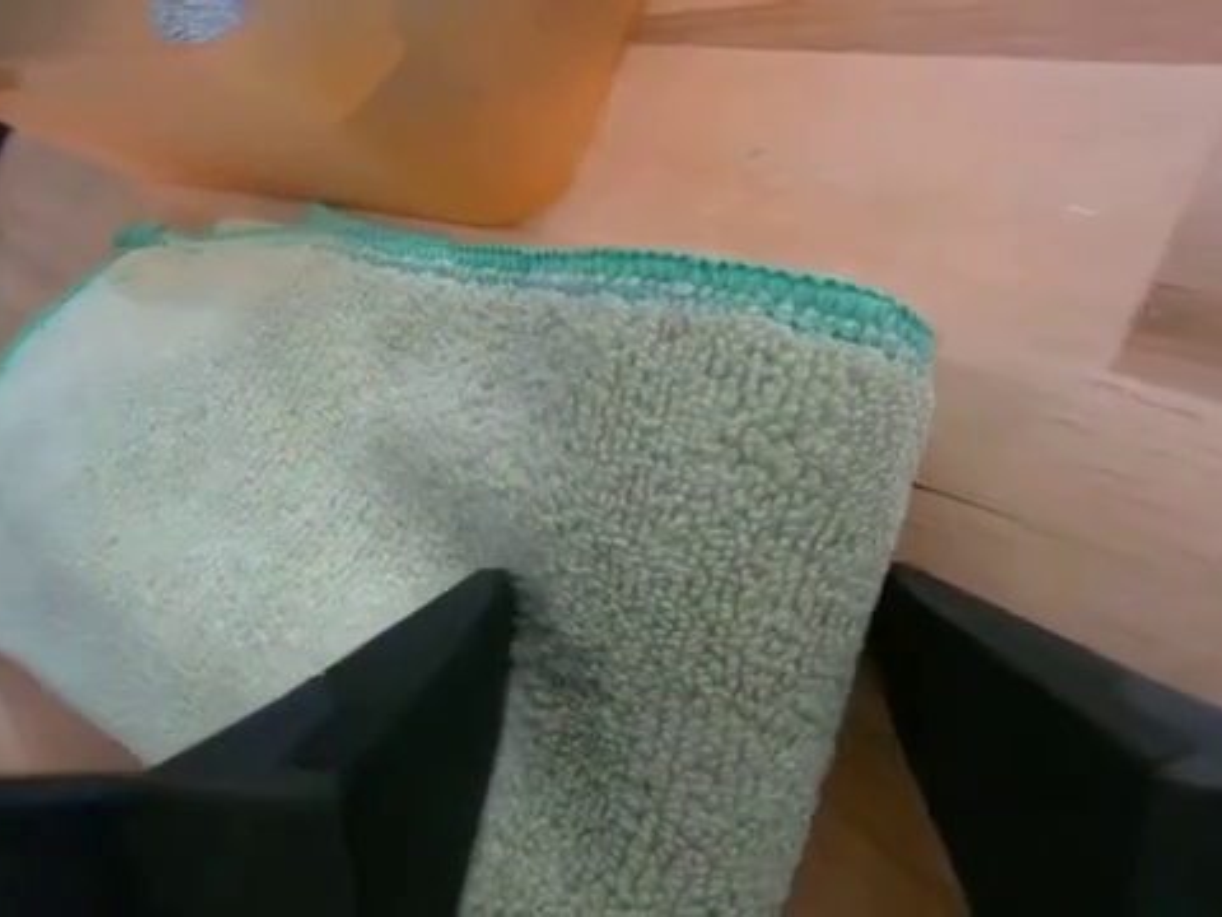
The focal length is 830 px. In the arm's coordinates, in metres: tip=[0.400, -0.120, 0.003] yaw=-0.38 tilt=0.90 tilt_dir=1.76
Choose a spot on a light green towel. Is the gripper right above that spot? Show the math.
Light green towel: pixel (436, 485)
Where the gripper would land: (705, 601)
Offset right in the picture ≈ -0.035 m
Offset up in the picture ≈ 0.018 m
Picture right, in the arm's axes = (cos(yaw), sin(yaw)) = (cos(-0.38), sin(-0.38)) = (0.929, -0.371)
Picture up, in the arm's axes = (-sin(yaw), cos(yaw)) = (0.371, 0.929)
Move = offset right × picture right + offset up × picture up = -0.035 × (0.929, -0.371) + 0.018 × (0.371, 0.929) = (-0.026, 0.030) m
Target = tip + move = (0.400, -0.120) + (-0.026, 0.030) = (0.374, -0.090) m
Length of the move = √((-0.026)² + 0.030²) = 0.040 m
Lined up (within 0.02 m)? 0.040 ≥ 0.02, so no
